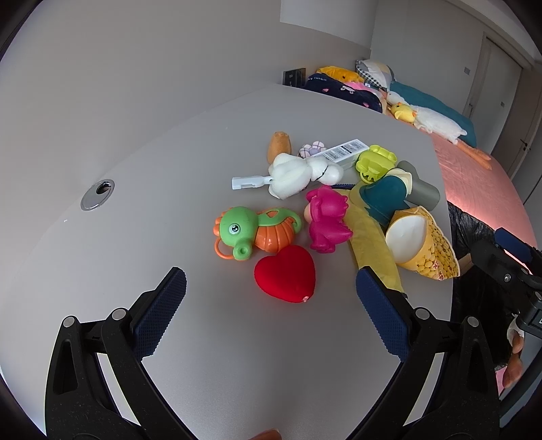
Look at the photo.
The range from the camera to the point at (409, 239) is 166 mm.
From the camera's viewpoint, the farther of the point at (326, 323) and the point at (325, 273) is the point at (325, 273).
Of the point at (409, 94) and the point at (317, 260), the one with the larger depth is the point at (409, 94).
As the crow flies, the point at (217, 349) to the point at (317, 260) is 114 mm.
